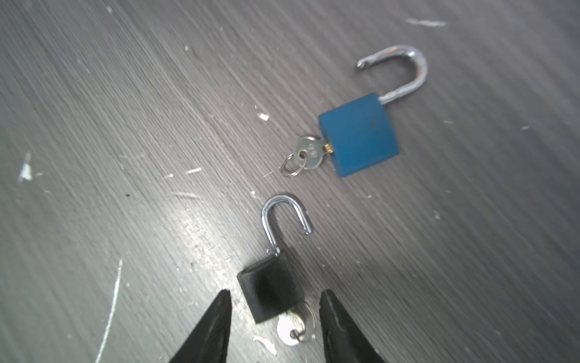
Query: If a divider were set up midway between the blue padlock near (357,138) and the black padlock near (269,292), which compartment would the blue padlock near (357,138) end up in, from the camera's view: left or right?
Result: Right.
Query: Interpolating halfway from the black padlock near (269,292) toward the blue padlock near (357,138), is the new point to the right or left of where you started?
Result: Right.
